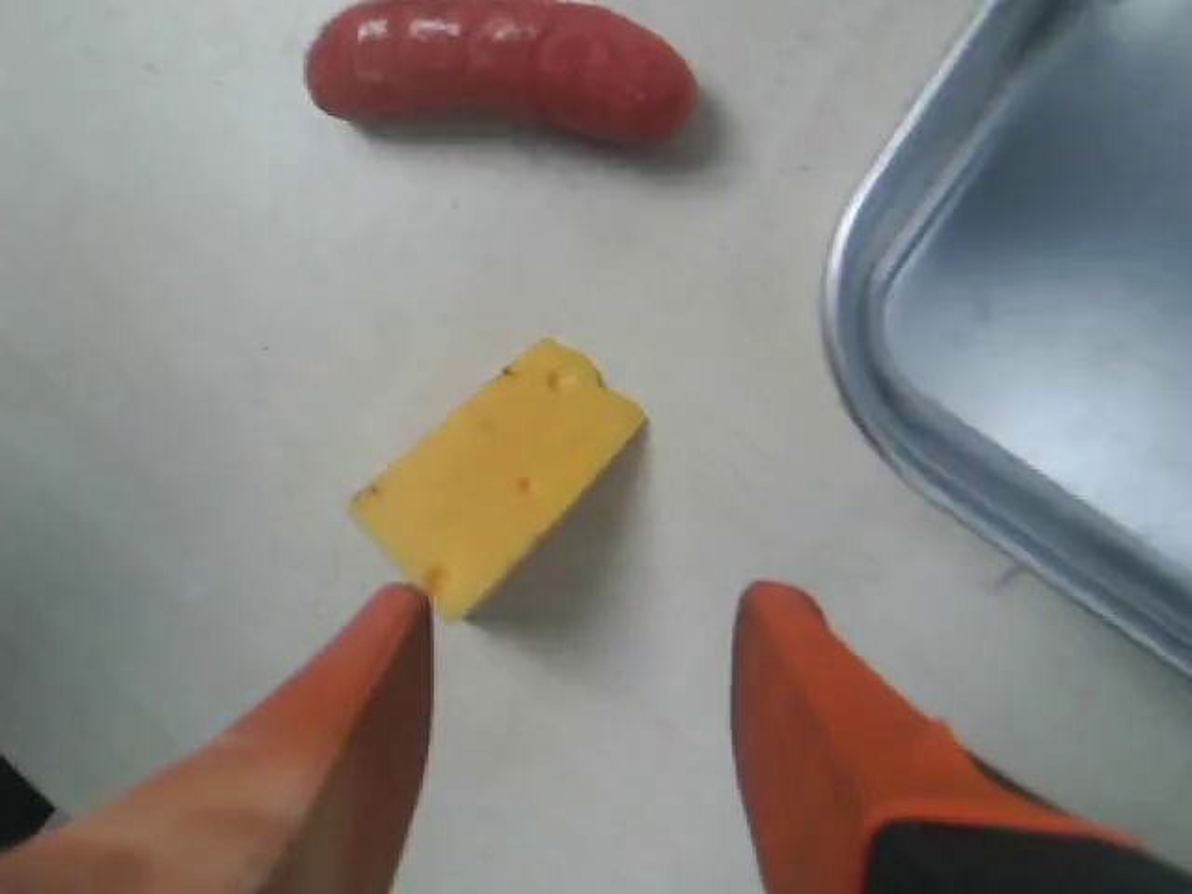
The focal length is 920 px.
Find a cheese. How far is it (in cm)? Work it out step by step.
Location: (500, 475)
Endpoints: (449, 415), (555, 526)
Span in the image = √((555 - 449)² + (526 - 415)²) = 153 px
True span ≈ 3.5 cm
Depth = focal length · true span / span in the image = 920 · 3.5 / 153 = 21.0 cm
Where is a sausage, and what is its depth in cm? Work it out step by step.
Location: (505, 73)
Endpoints: (309, 47), (695, 82)
Span in the image = √((695 - 309)² + (82 - 47)²) = 388 px
True span ≈ 9.2 cm
Depth = focal length · true span / span in the image = 920 · 9.2 / 388 = 21.8 cm
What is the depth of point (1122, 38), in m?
0.201
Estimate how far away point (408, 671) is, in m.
0.103
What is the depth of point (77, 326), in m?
0.265
